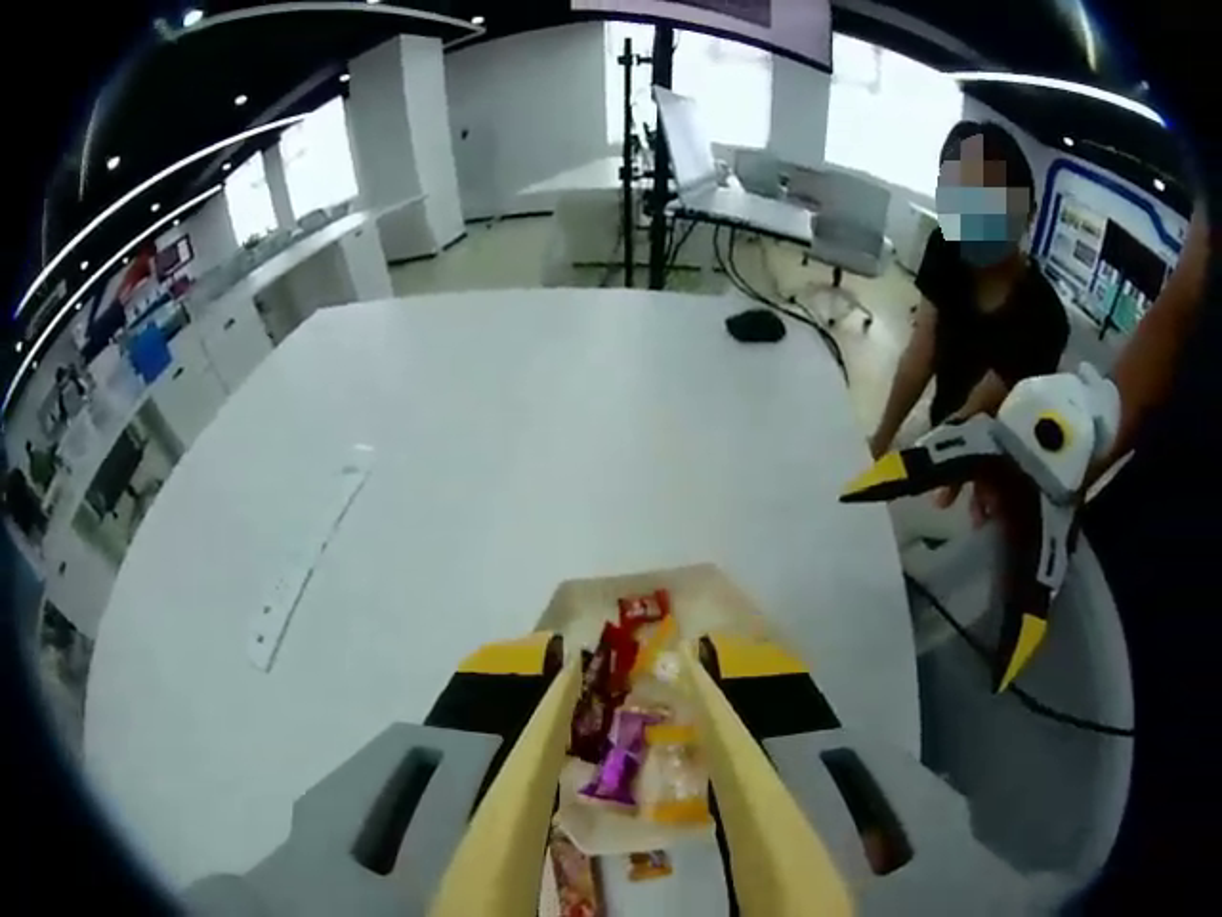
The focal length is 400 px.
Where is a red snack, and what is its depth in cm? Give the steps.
Position in the image: (638, 610)
Edges: (619, 617), (669, 604)
Size in pixels = √((669 - 619)² + (617 - 604)²) = 52 px
Real size ≈ 3.7 cm
Distance from the camera = focal length · real size / size in pixels = 400 · 3.7 / 52 = 28.5 cm
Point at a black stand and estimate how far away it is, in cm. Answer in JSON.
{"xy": [659, 237], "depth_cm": 79.7}
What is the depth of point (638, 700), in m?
0.232
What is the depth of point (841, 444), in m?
0.415
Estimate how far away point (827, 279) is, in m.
2.584
